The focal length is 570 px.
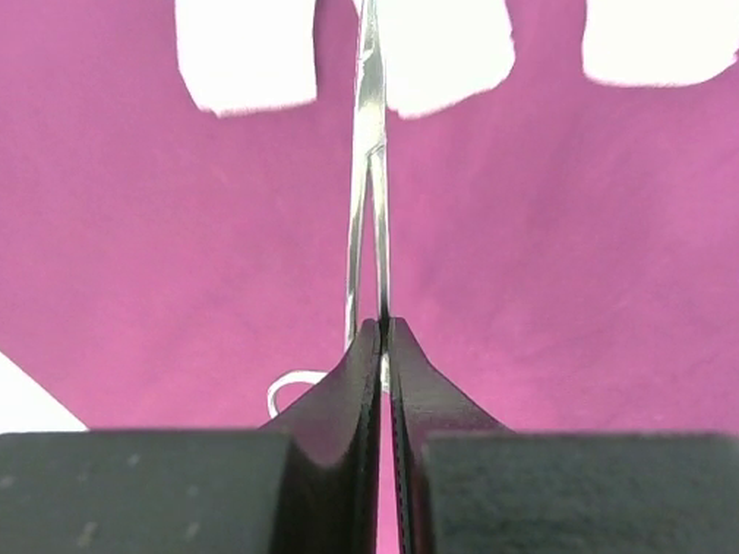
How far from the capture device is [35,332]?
0.834 feet

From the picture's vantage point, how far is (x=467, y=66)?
8.49 inches

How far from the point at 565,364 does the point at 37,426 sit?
241 mm

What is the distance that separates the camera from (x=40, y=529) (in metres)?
0.032

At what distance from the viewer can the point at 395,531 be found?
0.266 meters

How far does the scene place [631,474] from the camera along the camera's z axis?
0.032 m

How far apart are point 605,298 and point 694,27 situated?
0.366ft

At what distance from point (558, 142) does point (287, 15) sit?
0.118 meters

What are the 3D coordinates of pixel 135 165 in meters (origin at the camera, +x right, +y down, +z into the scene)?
(-0.097, -0.046, 0.237)

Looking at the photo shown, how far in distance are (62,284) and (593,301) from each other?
23.0 cm

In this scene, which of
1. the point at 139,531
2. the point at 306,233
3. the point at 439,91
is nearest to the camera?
the point at 139,531

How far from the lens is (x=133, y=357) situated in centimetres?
25.5

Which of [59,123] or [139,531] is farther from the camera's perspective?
[59,123]

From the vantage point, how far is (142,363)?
0.255m

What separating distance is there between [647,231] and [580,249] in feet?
0.095

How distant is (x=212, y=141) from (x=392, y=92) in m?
0.076

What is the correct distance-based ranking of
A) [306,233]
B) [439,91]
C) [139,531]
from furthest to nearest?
[306,233] → [439,91] → [139,531]

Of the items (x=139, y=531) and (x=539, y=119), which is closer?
(x=139, y=531)

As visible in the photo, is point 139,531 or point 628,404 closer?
point 139,531

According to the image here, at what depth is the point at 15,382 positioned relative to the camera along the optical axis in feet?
0.856

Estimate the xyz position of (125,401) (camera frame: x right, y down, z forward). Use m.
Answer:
(-0.110, 0.056, 0.259)

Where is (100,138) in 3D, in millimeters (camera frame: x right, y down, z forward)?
(-111, -58, 236)

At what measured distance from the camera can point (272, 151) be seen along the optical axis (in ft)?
0.765
